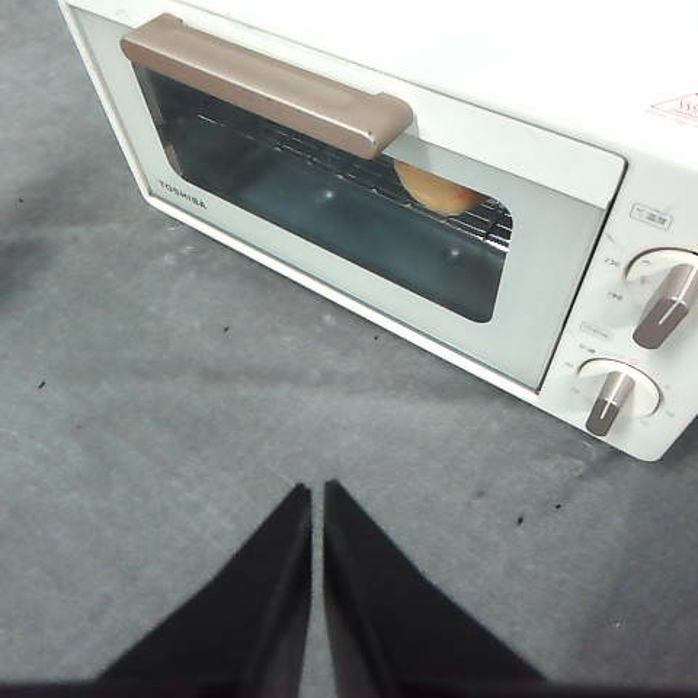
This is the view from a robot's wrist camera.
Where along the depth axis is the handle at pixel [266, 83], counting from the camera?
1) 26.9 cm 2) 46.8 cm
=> 1
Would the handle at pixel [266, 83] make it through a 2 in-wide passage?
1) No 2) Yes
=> 2
